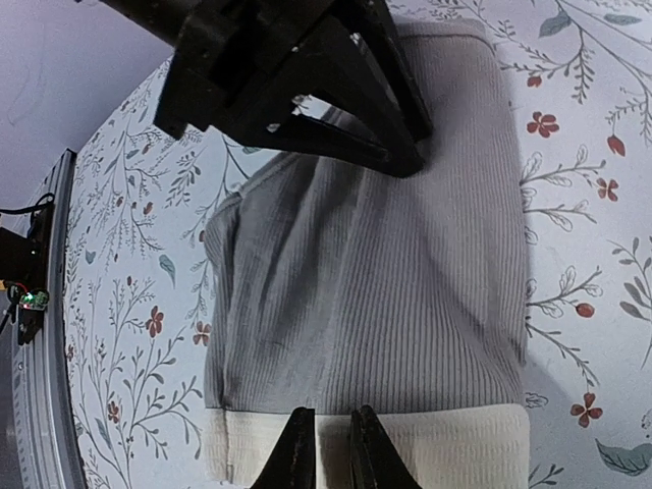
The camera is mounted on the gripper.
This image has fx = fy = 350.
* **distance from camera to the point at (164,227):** 231mm
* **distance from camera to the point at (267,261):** 148mm
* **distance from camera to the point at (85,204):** 322mm
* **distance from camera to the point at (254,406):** 137mm
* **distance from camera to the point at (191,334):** 183mm
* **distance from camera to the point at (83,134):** 453mm
